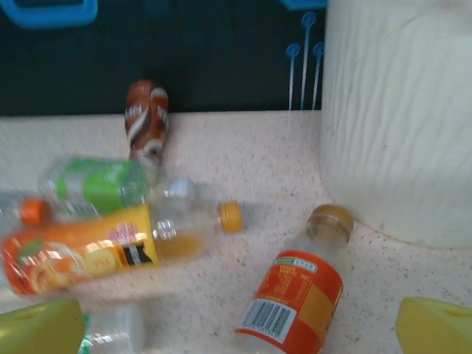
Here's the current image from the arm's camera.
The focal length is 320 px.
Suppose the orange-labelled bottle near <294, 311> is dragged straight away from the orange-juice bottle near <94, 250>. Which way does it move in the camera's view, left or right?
right

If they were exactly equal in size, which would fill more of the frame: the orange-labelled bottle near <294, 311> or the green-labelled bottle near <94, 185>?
the orange-labelled bottle

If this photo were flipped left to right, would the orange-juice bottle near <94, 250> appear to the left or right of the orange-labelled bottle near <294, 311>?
right

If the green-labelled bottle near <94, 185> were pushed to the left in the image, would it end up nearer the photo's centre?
no

